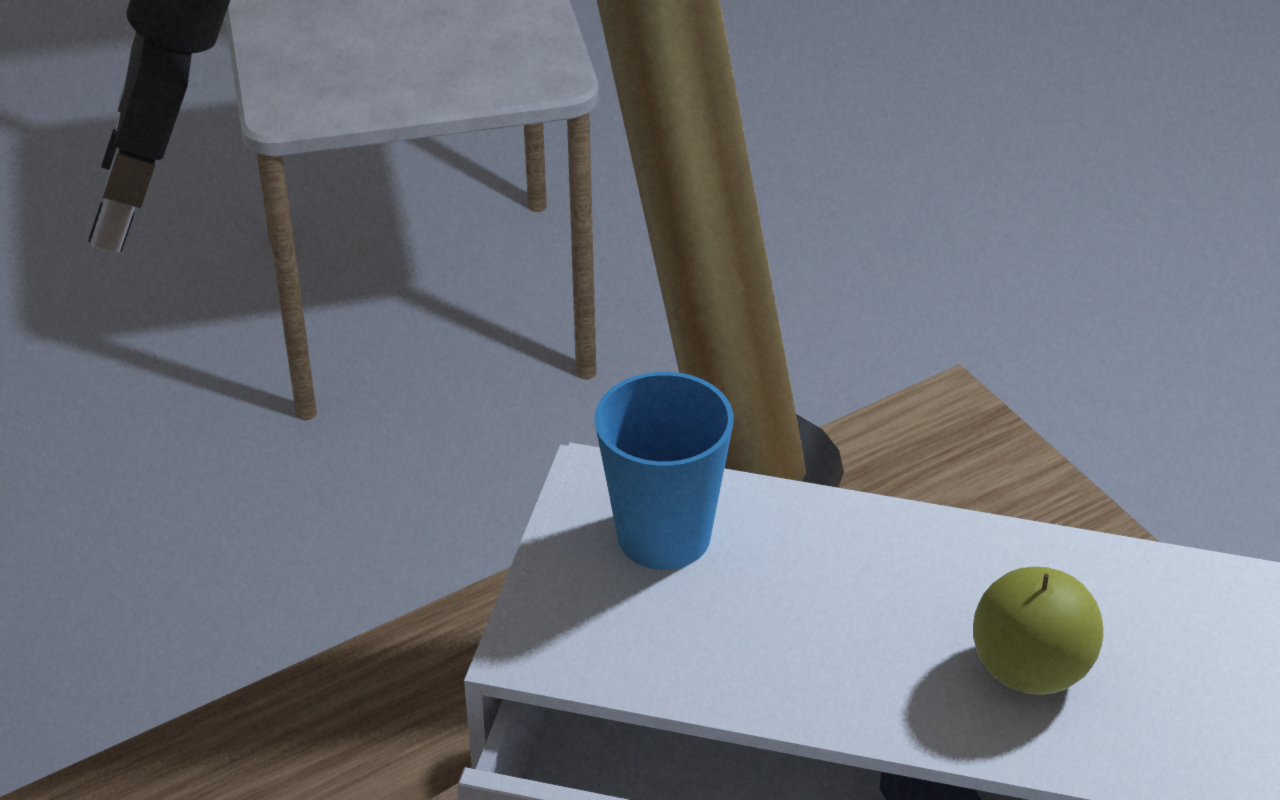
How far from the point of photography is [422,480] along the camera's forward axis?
3.048 meters

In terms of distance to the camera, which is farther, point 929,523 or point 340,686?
point 340,686

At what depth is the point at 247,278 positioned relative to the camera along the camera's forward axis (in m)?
3.359

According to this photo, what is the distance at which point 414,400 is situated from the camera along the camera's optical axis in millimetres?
3163

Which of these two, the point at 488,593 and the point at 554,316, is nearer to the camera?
the point at 488,593

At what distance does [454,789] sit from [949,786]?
21.08 inches

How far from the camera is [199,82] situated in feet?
12.218

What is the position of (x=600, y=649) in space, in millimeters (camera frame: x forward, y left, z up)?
(1252, 21, -132)

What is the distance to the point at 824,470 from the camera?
5.852 ft

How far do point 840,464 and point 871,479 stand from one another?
0.694 feet

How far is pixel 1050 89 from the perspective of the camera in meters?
3.691

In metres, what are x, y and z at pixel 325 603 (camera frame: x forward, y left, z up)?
(2.889, 0.385, -0.249)

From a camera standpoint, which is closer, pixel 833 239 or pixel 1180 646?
pixel 1180 646

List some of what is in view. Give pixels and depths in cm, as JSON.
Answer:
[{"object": "cup", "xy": [670, 492], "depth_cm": 124.4}]

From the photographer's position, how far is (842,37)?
380.5 cm

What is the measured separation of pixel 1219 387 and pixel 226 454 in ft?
4.346

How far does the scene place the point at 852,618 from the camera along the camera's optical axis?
4.157ft

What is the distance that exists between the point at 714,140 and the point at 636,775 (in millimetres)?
455
